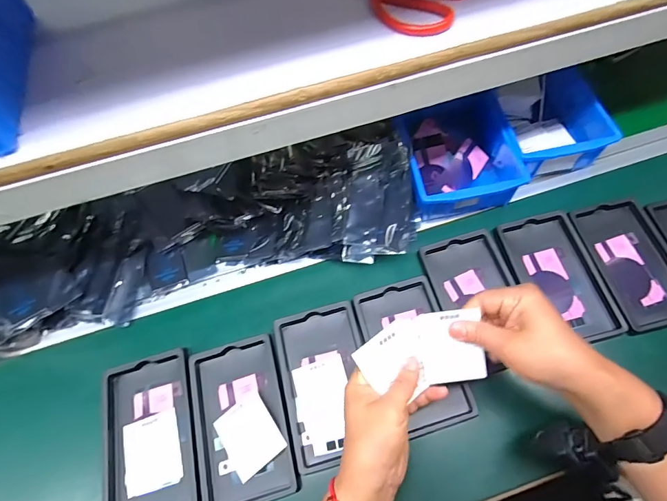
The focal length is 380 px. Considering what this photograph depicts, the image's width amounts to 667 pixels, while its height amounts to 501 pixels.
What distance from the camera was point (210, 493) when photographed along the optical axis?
391 millimetres

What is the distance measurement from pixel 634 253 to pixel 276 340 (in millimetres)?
444

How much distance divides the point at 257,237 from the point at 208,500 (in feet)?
0.935

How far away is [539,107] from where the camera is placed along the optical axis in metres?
0.512

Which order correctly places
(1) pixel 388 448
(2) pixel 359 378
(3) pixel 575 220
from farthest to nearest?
(3) pixel 575 220
(2) pixel 359 378
(1) pixel 388 448

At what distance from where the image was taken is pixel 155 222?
51.0cm

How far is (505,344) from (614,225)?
0.290 meters

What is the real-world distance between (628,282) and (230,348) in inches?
18.57

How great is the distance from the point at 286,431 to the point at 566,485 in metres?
0.408

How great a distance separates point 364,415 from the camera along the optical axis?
0.317m

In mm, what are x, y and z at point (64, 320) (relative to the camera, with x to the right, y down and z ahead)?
(-318, 83, 484)

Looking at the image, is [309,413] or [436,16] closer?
[436,16]

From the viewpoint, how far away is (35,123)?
1.048 ft

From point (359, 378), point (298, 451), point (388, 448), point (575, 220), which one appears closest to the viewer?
point (388, 448)

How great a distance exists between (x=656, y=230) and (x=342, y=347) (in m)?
0.414

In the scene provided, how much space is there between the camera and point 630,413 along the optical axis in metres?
0.276

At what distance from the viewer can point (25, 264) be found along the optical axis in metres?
0.485

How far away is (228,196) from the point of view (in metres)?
0.511

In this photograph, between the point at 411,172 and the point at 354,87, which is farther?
the point at 411,172

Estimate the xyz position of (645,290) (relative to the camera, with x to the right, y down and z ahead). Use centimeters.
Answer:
(37.0, 4.7, 42.8)

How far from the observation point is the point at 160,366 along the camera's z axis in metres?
0.455

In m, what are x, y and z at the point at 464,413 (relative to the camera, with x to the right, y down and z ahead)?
(0.137, 0.169, 0.392)
